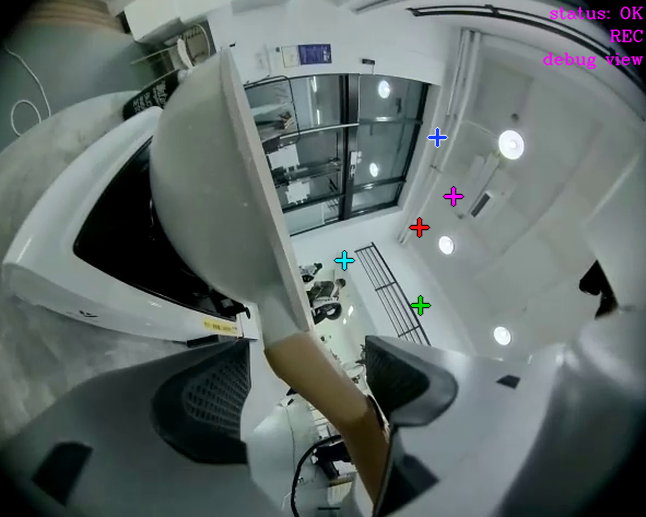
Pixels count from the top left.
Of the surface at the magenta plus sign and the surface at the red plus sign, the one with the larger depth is the surface at the red plus sign.
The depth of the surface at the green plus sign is 4.6 meters.
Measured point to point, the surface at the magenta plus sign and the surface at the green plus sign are 3.2 meters apart.
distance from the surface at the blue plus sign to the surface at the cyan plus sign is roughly 4.1 meters
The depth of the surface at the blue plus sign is 2.7 meters.
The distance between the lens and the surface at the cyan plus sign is 5.3 meters.
